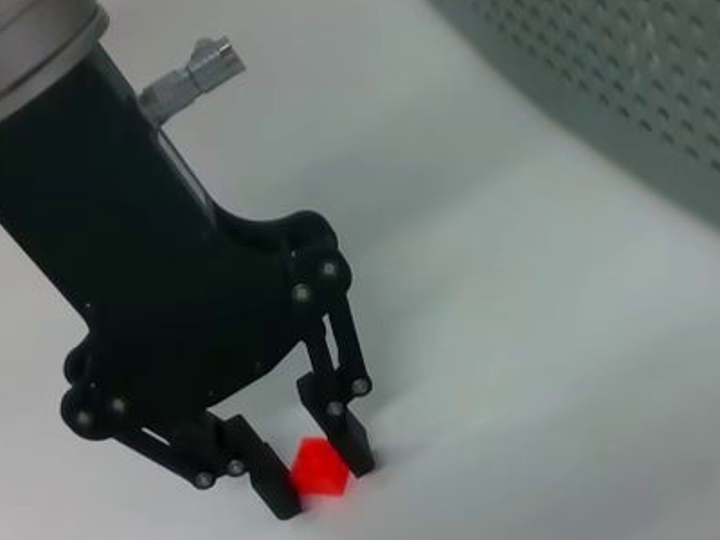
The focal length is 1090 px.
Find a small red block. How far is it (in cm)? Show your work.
Location: (319, 472)
Edges: (292, 467), (346, 467)
Span in the image = 346 - 292 = 54 px
Real span: about 1.7 cm
Distance from the camera = focal length * real span / span in the image = 1090 * 1.7 / 54 = 34.3 cm
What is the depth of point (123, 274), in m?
0.257
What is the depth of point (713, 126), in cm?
30.8
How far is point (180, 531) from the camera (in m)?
0.357
